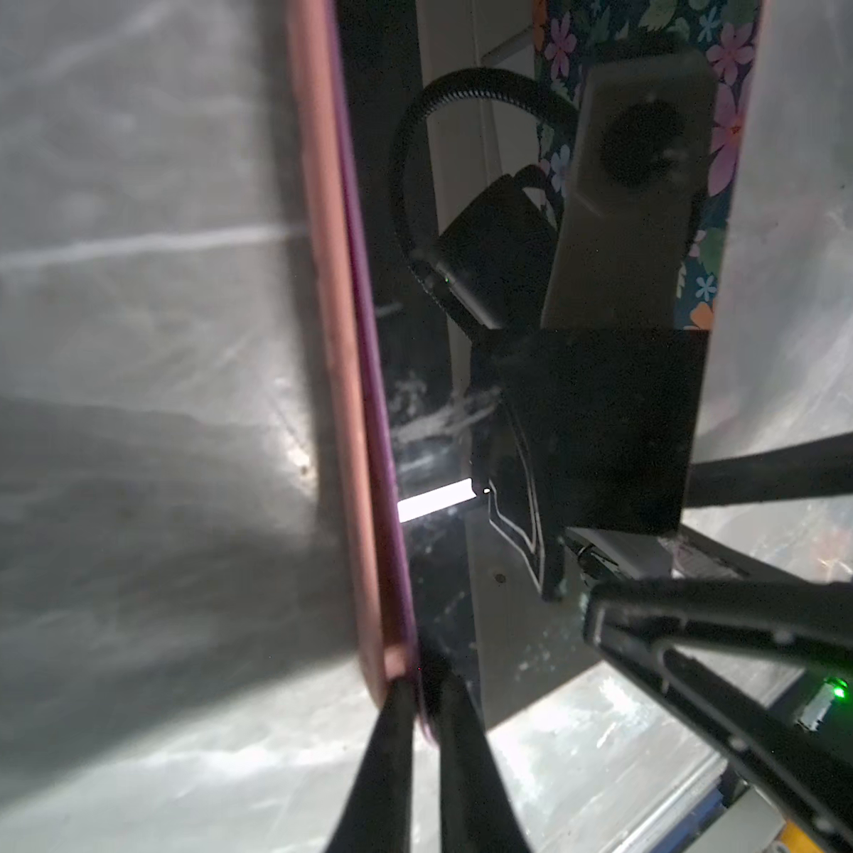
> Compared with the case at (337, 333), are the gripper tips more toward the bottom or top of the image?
bottom
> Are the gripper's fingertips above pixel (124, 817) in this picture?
yes
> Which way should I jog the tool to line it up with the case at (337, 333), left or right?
left
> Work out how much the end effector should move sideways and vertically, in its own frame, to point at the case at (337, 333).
left by 0.013 m, then up by 0.068 m
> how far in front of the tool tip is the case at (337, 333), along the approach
~0.008 m
